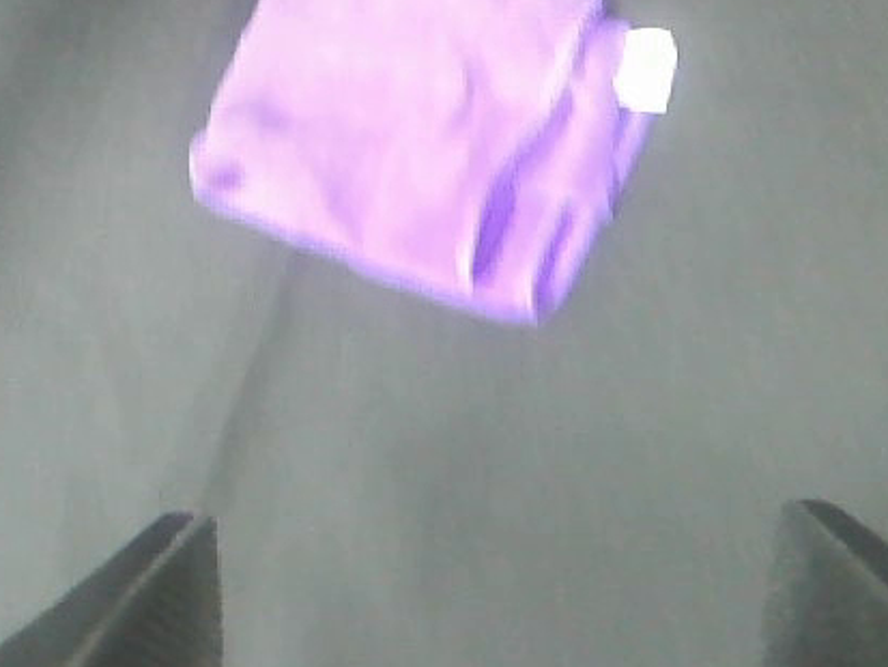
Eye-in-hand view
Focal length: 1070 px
[request] Looking at the image, how far left or right of the fingertips is the small white tag at 646,74 in cm? Tell me briefly.
[reply] Roughly 7.1 cm to the right.
[request] Need depth of the small white tag at 646,74 from the camera. I need it in cm. Tell me briefly.
[reply] Estimated at 42.9 cm.
[request] Where does the small white tag at 646,74 lie vertically with respect to the gripper's line of approach, according to the wrist camera in cm? Tell me briefly.
[reply] Around 0.6 cm up, I think.
